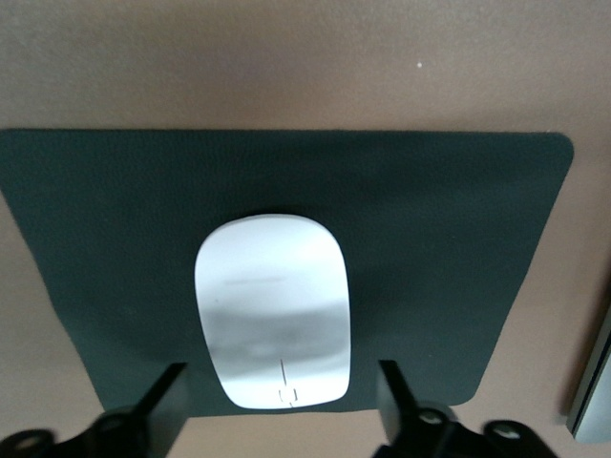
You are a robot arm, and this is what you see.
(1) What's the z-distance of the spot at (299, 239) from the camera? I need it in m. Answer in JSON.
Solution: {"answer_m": 0.136}
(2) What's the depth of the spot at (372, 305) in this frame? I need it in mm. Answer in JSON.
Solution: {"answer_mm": 172}
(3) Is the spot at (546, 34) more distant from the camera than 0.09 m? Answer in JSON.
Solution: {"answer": true}
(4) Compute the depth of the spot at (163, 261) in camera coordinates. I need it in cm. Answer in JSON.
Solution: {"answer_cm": 15.3}
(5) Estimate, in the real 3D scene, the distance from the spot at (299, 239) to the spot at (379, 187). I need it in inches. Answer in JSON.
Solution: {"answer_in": 1.4}
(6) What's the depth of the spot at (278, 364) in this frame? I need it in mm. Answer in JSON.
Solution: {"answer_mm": 159}
